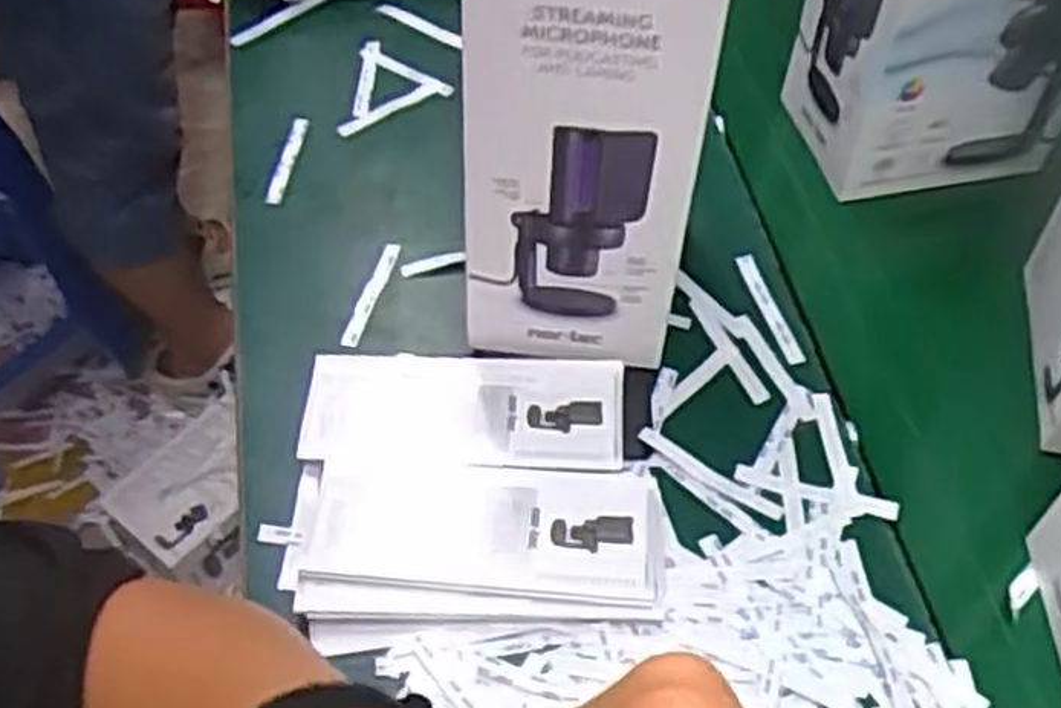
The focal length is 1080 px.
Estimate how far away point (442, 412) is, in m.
0.617
